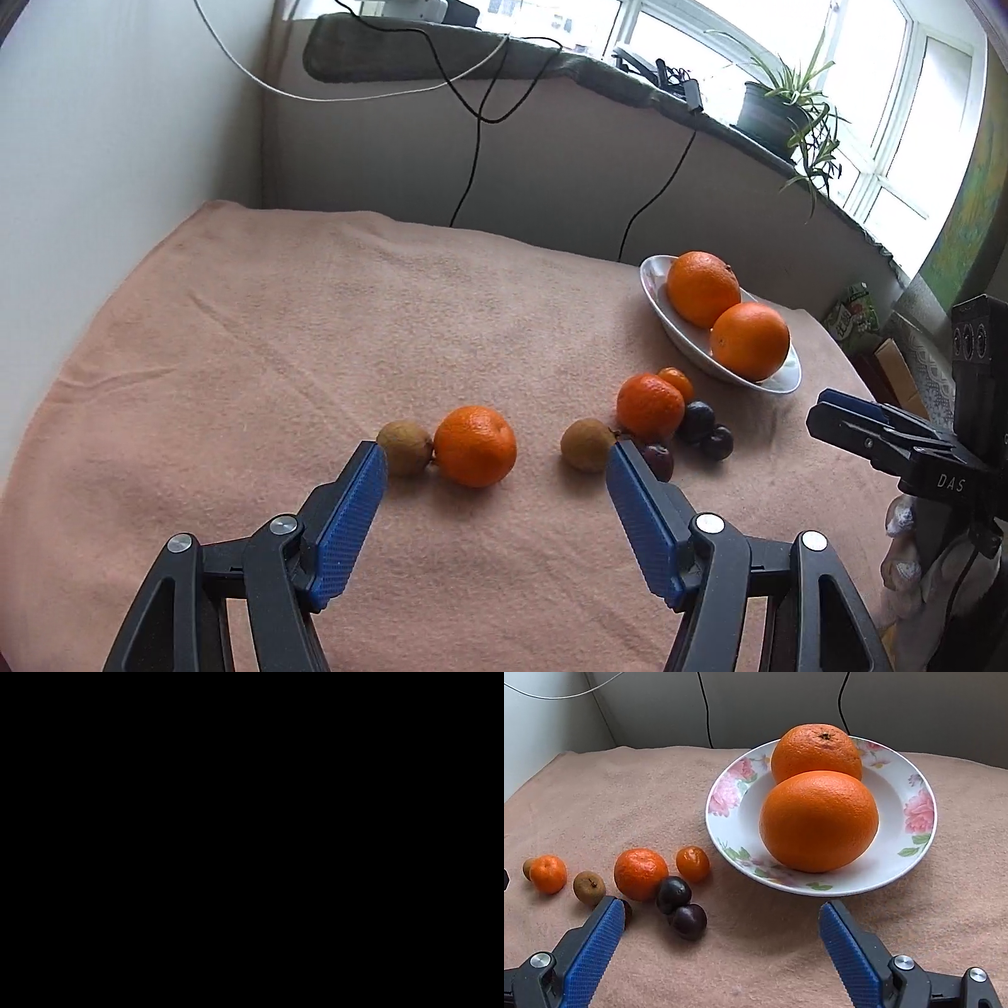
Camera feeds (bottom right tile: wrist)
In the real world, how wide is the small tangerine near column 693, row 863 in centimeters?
around 2.4 centimetres
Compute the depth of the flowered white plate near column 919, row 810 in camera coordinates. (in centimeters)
around 17.5 centimetres
